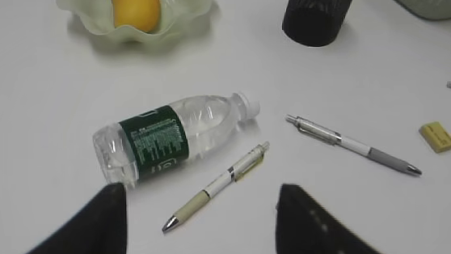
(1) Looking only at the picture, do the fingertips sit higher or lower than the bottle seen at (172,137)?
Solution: lower
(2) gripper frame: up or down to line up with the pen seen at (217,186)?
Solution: down
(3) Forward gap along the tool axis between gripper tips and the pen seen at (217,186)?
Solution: 0.239 m
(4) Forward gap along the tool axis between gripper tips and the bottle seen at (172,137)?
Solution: 0.241 m
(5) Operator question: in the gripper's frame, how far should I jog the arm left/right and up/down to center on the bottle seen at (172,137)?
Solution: left 0.023 m / down 0.088 m
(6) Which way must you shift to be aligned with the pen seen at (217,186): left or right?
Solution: right
